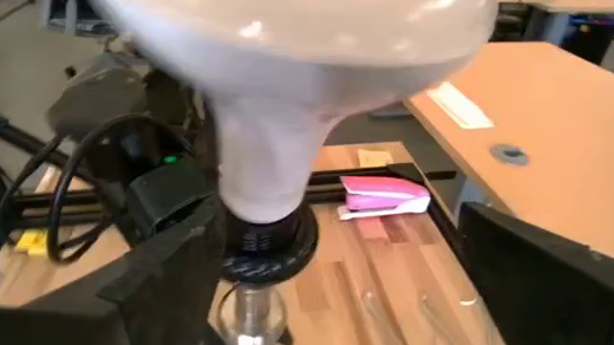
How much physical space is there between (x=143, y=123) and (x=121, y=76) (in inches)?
2.05

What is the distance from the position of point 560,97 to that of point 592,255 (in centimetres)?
111.6

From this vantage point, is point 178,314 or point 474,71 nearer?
point 178,314

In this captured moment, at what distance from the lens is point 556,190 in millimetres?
682

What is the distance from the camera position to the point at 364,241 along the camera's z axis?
648mm

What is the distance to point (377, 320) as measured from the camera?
53.6 centimetres

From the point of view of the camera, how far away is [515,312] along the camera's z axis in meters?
0.084

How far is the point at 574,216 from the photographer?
631 millimetres

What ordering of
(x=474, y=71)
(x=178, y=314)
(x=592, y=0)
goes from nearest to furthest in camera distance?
(x=178, y=314) → (x=474, y=71) → (x=592, y=0)

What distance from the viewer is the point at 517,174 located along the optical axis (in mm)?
715

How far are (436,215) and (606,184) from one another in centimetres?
32.1

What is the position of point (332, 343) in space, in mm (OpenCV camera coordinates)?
(34, 224, 509)

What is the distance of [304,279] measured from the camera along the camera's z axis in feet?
1.922

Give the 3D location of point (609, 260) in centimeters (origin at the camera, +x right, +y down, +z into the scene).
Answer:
(5.6, 1.6, 7.1)

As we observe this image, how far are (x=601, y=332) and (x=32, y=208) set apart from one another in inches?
30.91

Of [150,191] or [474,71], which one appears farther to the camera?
[474,71]

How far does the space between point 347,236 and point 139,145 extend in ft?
1.488

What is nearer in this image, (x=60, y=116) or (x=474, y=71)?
(x=60, y=116)

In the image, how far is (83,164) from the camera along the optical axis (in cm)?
25.2

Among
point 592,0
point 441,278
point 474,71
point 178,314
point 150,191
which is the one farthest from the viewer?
point 592,0

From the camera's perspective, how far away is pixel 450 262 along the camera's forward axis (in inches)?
24.38

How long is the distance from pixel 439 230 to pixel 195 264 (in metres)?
0.649

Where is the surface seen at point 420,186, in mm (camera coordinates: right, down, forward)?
(214, 25, 722)
